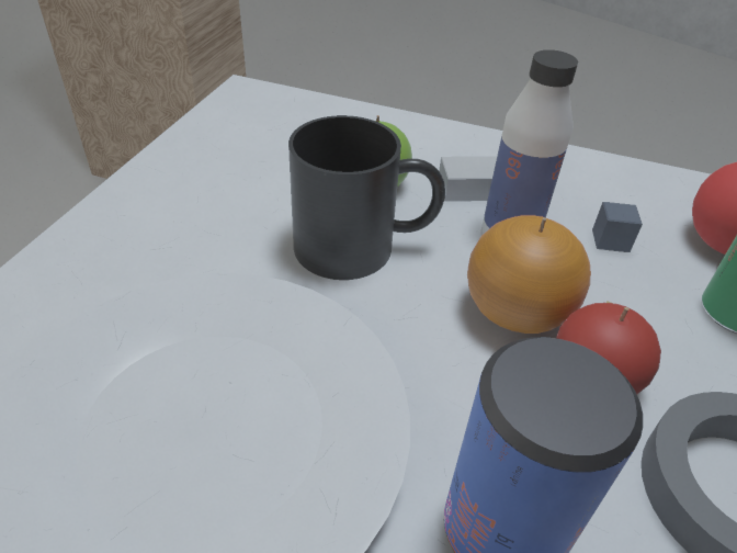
From this vantage point, how far off is pixel (x=385, y=498) (centimetres)? Format: JSON
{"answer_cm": 32.6}
The mug @ (x=350, y=203) — depth (centimetres)? Format: JSON
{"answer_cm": 42.0}
Which is at a greater distance from the camera, the can @ (x=540, y=448) or the block @ (x=616, y=226)? Format: JSON
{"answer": "block"}
Next: pixel (x=380, y=415) or pixel (x=382, y=230), which is closer to the camera? Format: JSON
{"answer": "pixel (x=380, y=415)"}
